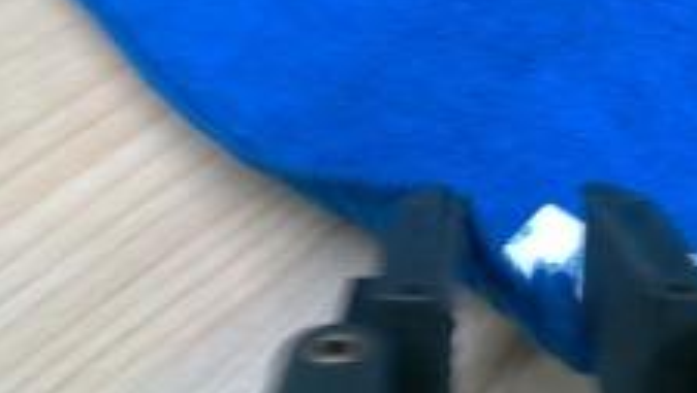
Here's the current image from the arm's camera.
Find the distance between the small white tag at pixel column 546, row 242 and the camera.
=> 11.7 cm
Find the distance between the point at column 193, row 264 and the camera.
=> 15.2 cm
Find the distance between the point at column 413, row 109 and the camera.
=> 15.9 cm
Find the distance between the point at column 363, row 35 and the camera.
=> 17.2 cm
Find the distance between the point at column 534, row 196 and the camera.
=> 13.5 cm
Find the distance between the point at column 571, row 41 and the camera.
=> 16.1 cm
